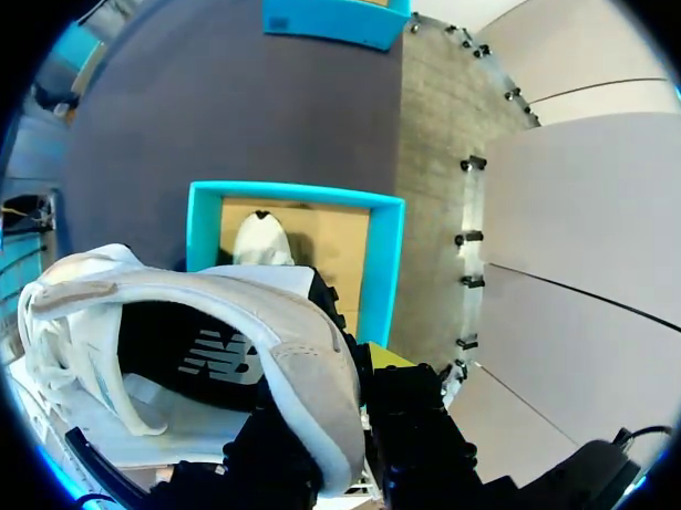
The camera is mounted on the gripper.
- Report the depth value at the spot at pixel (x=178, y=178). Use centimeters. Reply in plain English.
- The distance from the camera to the spot at pixel (x=178, y=178) is 36.6 cm.
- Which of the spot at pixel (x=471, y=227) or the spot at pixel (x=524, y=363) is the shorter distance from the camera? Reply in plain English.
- For the spot at pixel (x=471, y=227) versus the spot at pixel (x=524, y=363), closer to the camera is the spot at pixel (x=524, y=363).
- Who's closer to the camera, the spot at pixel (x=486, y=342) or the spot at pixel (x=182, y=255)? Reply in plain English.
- In the depth comparison of the spot at pixel (x=486, y=342) and the spot at pixel (x=182, y=255), the closer one is the spot at pixel (x=182, y=255).
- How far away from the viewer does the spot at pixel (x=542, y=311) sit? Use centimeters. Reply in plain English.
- The camera sees the spot at pixel (x=542, y=311) at a depth of 85.3 cm.
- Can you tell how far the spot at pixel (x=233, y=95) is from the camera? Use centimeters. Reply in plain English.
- The estimated depth of the spot at pixel (x=233, y=95) from the camera is 35.9 cm.
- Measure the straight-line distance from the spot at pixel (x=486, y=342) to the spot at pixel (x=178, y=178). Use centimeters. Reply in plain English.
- As the crow flies, the spot at pixel (x=486, y=342) to the spot at pixel (x=178, y=178) is 185.4 cm.
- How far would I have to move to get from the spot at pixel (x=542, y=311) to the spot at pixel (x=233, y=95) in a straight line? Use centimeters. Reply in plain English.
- The 3D distance between the spot at pixel (x=542, y=311) and the spot at pixel (x=233, y=95) comes to 150.0 cm.
